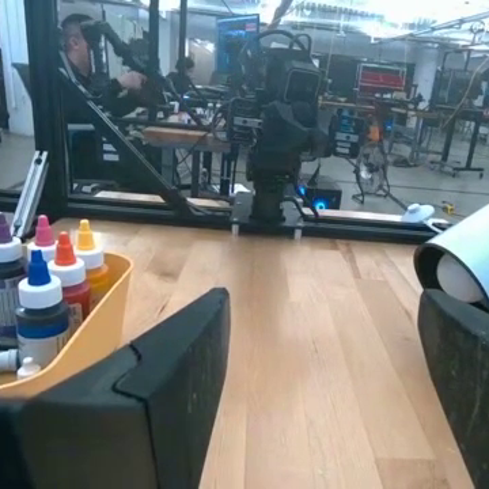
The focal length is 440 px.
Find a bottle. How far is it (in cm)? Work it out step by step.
Pixel: (3, 246)
Opposite edges: (4, 215), (4, 334)
Apparent span = 334 − 215 = 119 px
Physical span ≈ 10.3 cm
Distance = focal length × physical span / apparent span = 440 × 10.3 / 119 = 38.1 cm
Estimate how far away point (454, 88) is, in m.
4.006
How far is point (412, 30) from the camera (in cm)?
387.8
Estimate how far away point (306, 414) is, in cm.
34.9
